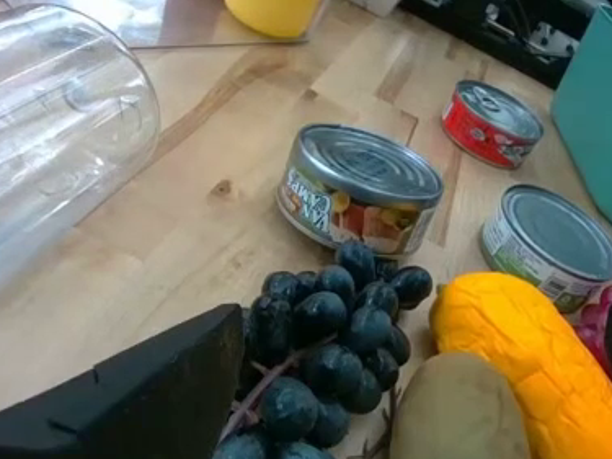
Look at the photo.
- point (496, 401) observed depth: 182 mm.
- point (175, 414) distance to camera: 81 mm.
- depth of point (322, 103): 397 mm.
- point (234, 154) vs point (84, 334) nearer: Point (84, 334).
